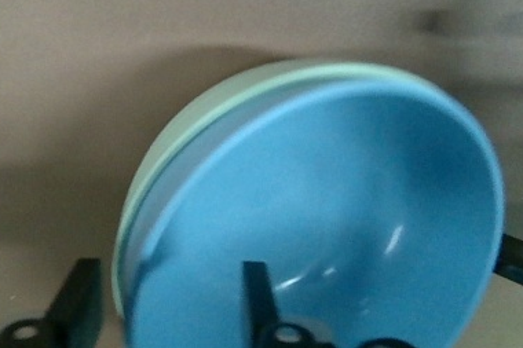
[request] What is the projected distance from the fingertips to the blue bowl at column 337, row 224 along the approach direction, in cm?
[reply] 5.8 cm
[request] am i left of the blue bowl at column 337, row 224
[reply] yes
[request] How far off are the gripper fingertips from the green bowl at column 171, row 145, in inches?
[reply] 2.0 in
